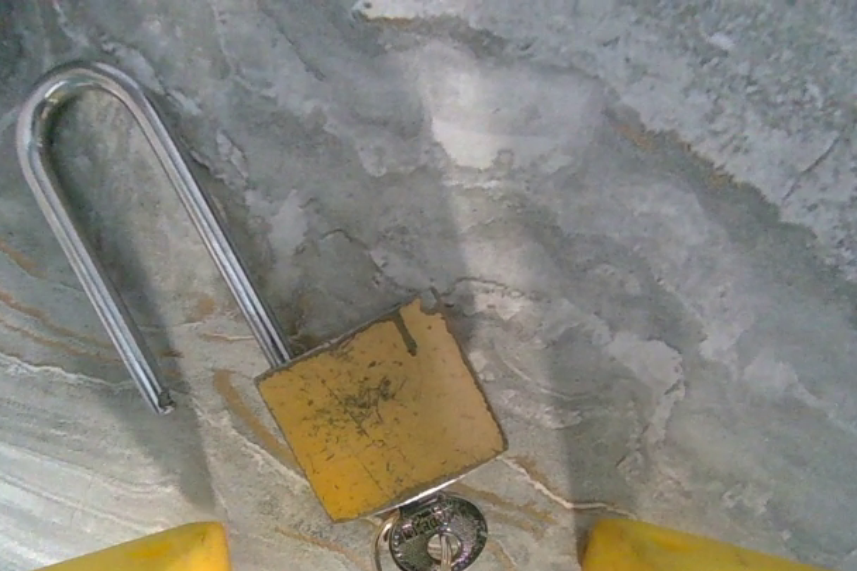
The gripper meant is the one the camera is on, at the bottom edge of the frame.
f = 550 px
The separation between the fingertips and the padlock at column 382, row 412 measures 1.1 in.
